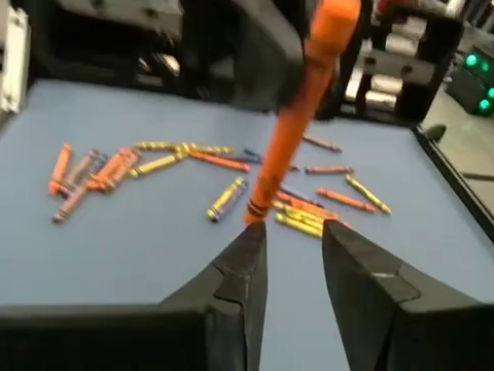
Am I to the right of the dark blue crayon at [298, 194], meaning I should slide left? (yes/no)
no
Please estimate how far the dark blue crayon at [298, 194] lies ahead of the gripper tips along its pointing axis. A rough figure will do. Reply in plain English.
36 cm ahead.
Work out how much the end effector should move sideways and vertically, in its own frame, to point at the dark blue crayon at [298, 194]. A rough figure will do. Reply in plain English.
Move the gripper 5 cm right and 13 cm down.
